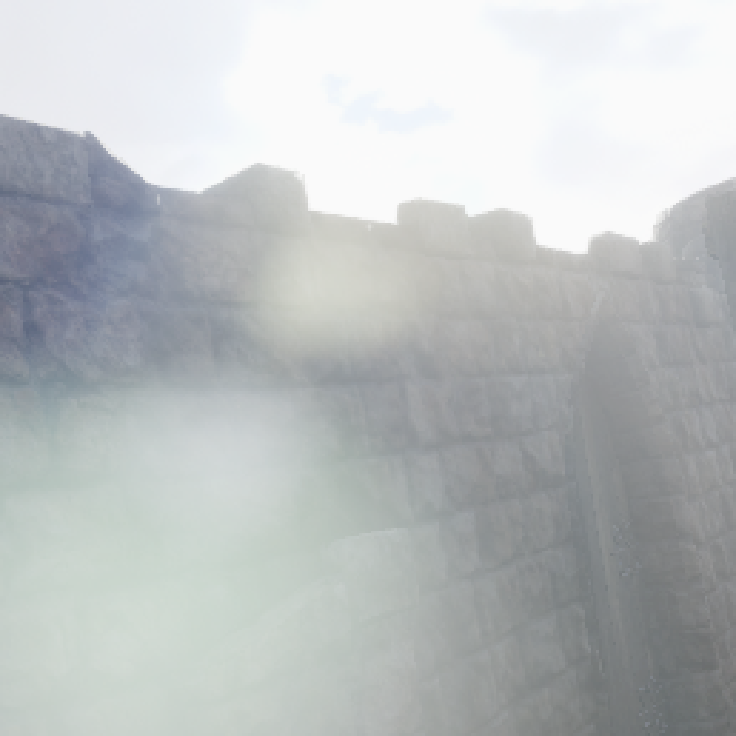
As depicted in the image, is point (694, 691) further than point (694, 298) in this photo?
No

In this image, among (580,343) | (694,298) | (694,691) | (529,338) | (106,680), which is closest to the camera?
(106,680)

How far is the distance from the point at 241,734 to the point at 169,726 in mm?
307

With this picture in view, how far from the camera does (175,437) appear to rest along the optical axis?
409cm

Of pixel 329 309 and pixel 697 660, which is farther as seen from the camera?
pixel 697 660

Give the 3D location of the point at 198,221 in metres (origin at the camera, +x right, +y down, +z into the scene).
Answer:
(-0.85, -0.73, 4.45)

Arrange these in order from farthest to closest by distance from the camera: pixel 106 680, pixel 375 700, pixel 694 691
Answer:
pixel 694 691 > pixel 375 700 > pixel 106 680

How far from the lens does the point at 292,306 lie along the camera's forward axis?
15.8 feet

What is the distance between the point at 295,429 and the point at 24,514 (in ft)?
5.18

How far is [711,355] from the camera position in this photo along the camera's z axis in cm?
1002

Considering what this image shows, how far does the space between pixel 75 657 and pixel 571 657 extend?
163 inches

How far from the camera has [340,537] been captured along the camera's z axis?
4.74m

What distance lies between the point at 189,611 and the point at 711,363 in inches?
296

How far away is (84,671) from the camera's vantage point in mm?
3489

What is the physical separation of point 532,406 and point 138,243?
352 cm

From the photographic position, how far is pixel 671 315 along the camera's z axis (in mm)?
9290

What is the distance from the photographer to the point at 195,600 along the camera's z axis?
3.99 metres

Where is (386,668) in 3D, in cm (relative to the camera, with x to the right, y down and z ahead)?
(7, 146, 446)

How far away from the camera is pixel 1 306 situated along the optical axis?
11.6ft

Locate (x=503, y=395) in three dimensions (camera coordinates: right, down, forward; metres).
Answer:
(0.91, 0.19, 6.44)

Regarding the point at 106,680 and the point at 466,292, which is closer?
the point at 106,680

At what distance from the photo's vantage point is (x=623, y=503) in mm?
8422

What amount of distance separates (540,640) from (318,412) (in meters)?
2.61
